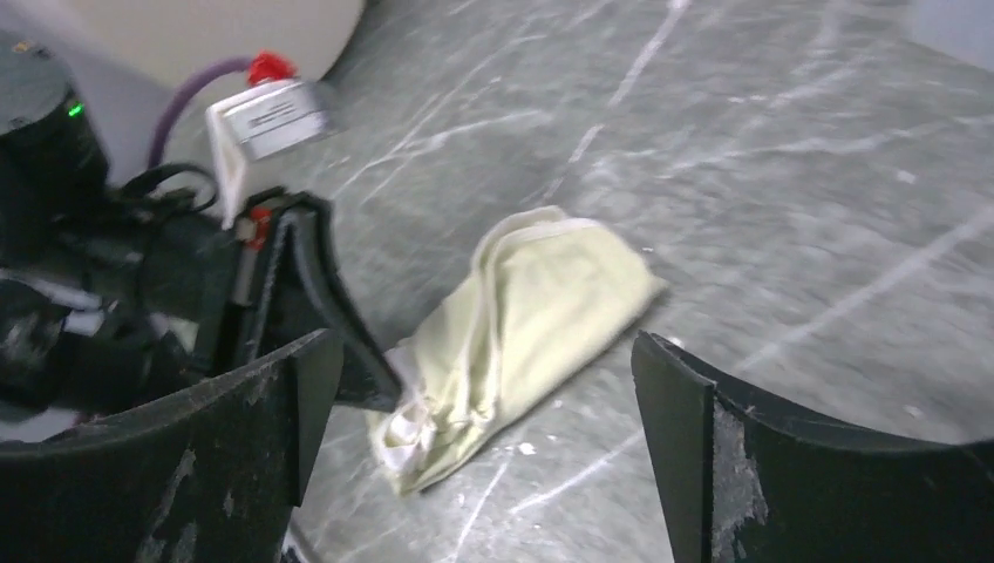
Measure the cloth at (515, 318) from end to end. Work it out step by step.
True size: about 17.6 cm
Opposite edges: (373, 450), (611, 231)
Size in the image = sqrt((611 - 373)^2 + (450 - 231)^2) = 323 px
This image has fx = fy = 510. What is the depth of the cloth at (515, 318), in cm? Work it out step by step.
Depth = focal length * true size / size in the image = 510 * 17.6 / 323 = 27.8 cm
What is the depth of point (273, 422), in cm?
10.8
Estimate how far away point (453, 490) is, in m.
0.28
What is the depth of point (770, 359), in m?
0.23
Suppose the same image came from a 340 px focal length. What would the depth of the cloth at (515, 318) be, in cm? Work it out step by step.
Depth = focal length * true size / size in the image = 340 * 17.6 / 323 = 18.5 cm
